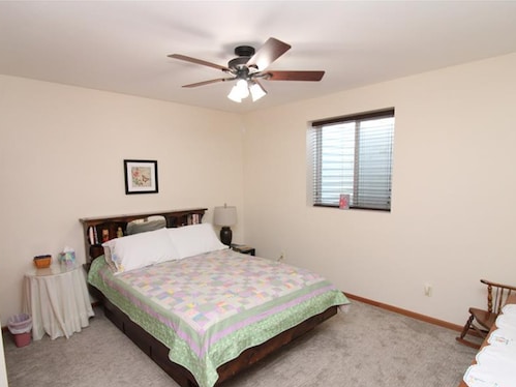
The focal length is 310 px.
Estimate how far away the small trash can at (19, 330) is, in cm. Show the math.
Endpoints: (19, 313), (19, 347)
Physical size ~ 30.0 cm
Size in the image = 347 - 313 = 34 px
Distance = focal length * physical size / size in the image = 310 * 30.0 / 34 = 273.5 cm
